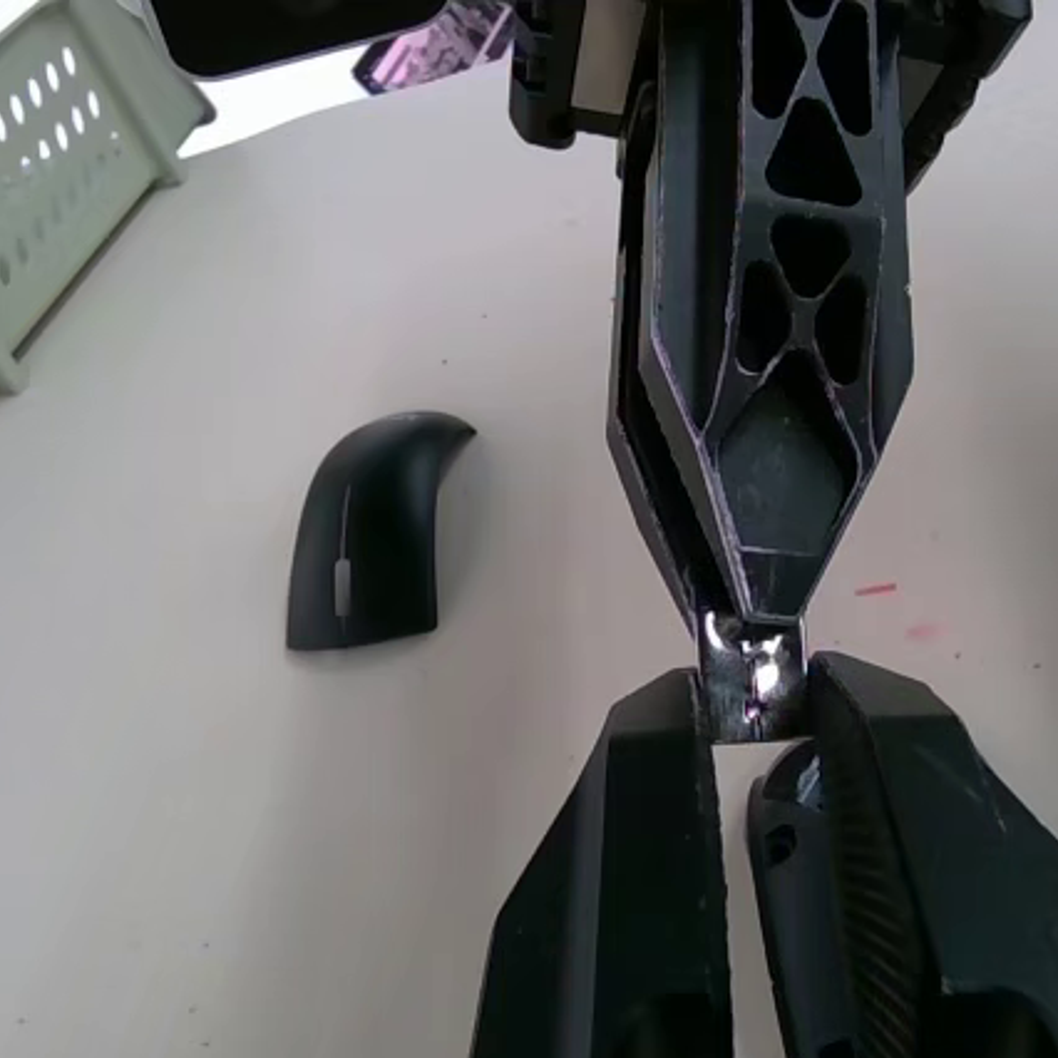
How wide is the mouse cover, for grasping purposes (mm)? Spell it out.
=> forty-nine millimetres
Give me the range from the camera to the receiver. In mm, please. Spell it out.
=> ninety-six millimetres
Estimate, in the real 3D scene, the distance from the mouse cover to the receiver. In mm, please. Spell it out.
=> two hundred sixty-one millimetres
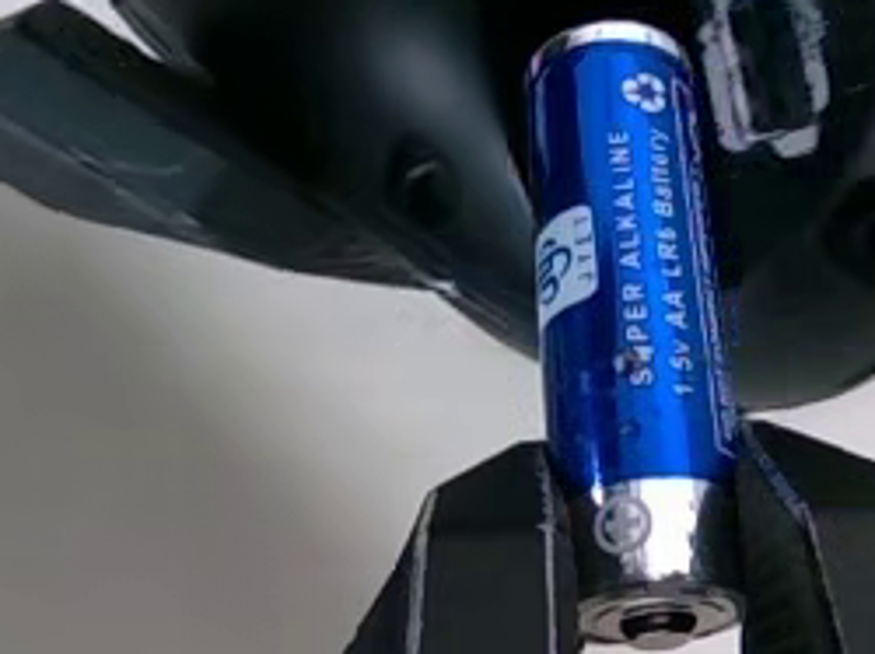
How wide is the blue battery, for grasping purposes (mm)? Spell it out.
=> fourteen millimetres
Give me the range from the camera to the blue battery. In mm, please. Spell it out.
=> one hundred one millimetres
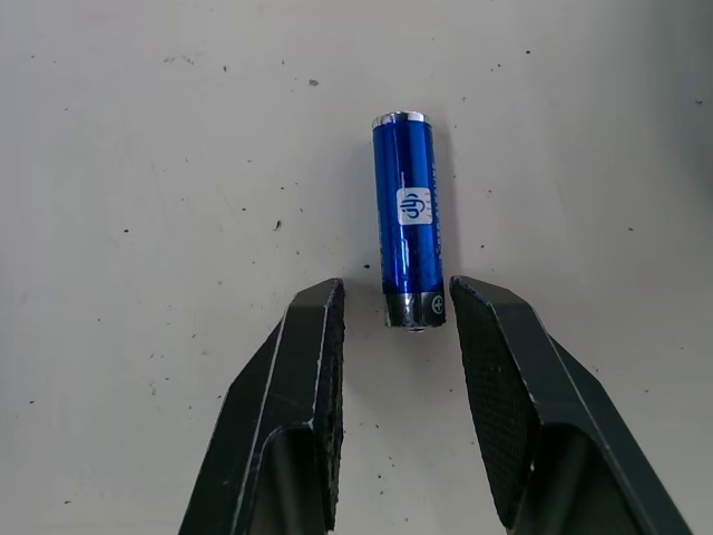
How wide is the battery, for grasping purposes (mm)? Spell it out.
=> thirteen millimetres
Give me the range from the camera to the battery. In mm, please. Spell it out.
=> ninety-six millimetres
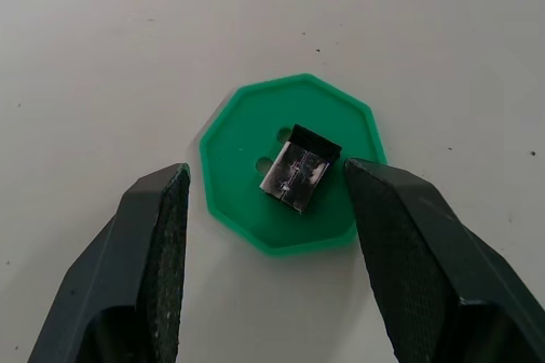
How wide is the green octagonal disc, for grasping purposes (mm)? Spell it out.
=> forty-six millimetres
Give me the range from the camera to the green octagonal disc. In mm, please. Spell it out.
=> one hundred thirteen millimetres
